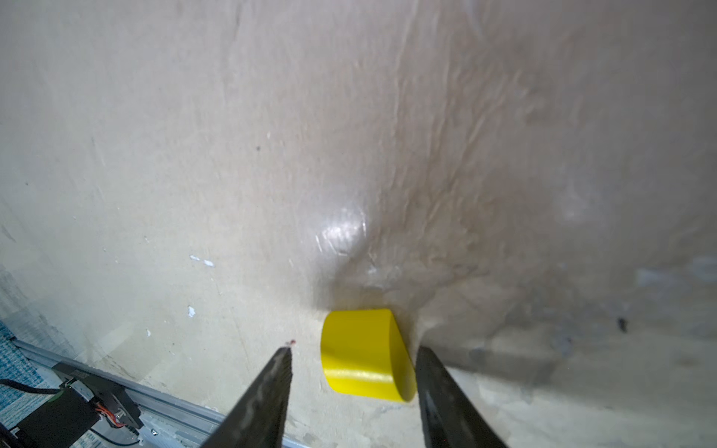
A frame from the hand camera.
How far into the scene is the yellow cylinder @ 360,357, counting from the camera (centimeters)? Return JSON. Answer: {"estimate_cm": 8.9}
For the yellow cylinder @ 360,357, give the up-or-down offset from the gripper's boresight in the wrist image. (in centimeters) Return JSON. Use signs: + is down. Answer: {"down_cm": -0.7}
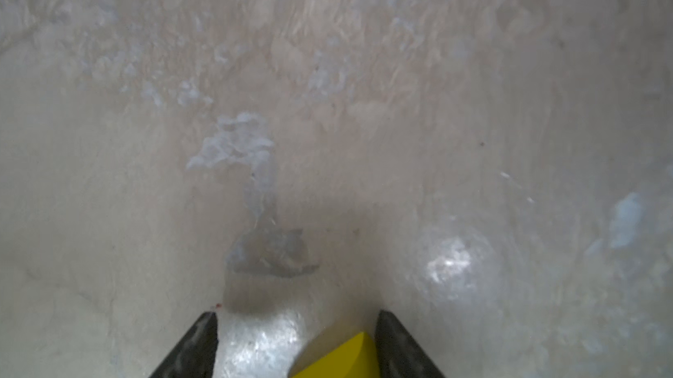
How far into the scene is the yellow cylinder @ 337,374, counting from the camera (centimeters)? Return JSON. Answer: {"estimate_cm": 8.9}
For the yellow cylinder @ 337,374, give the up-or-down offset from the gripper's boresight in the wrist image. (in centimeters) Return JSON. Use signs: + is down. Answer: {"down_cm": 0.7}
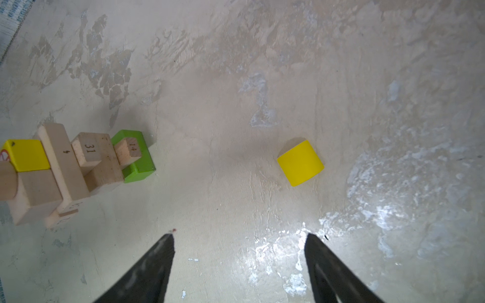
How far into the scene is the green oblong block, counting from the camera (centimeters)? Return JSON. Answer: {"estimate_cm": 23.2}
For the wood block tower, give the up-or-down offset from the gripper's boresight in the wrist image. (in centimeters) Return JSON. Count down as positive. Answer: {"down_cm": -0.7}
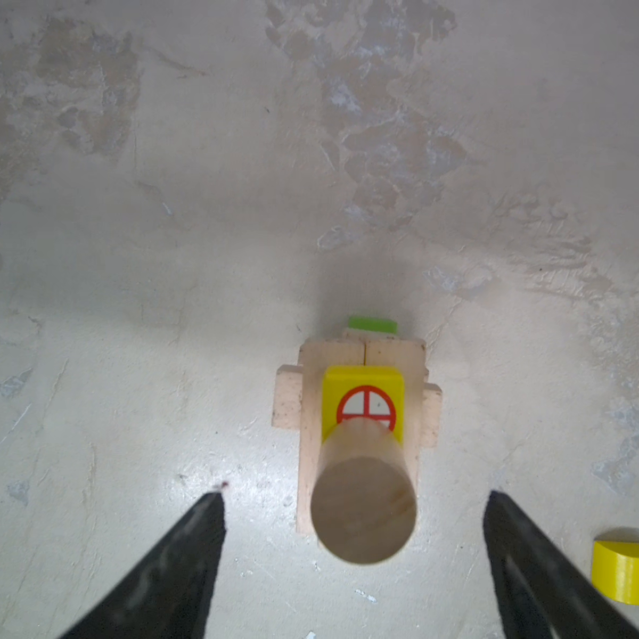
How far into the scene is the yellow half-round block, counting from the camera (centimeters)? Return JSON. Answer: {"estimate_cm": 23.6}
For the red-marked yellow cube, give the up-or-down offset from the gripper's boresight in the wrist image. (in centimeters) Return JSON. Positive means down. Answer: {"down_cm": -0.6}
